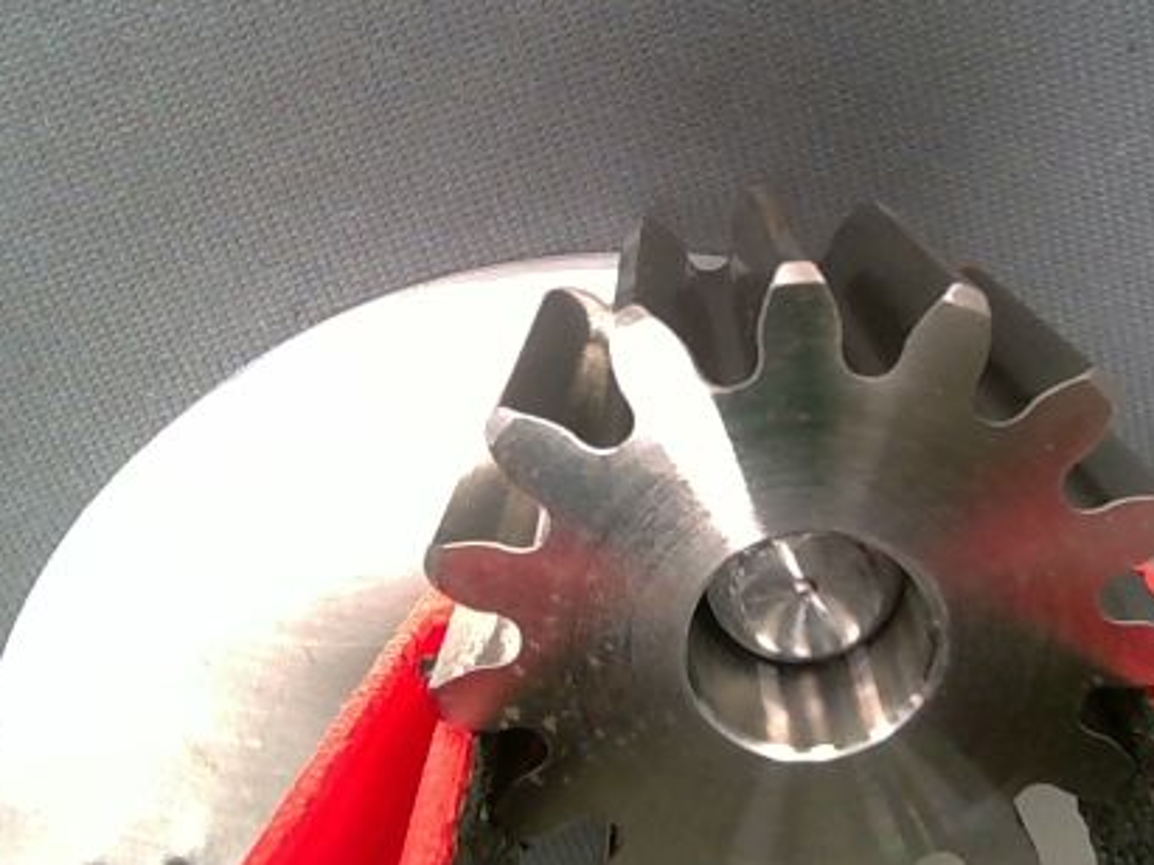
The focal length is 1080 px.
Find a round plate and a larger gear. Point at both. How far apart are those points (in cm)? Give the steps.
Round plate: at (231, 585), depth ≈ 10.2 cm
Larger gear: at (793, 579), depth ≈ 7.3 cm
Difference in the image plane ≈ 5.1 cm
Depth difference = 10.2 - 7.3 = 2.9 cm
Straight-line distance = sqrt(difference in the image plane^2 + depth difference^2) = sqrt(5.1^2 + 2.9^2) = 5.9 cm
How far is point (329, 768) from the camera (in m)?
0.065
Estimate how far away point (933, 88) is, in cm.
10.0
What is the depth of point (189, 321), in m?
0.102
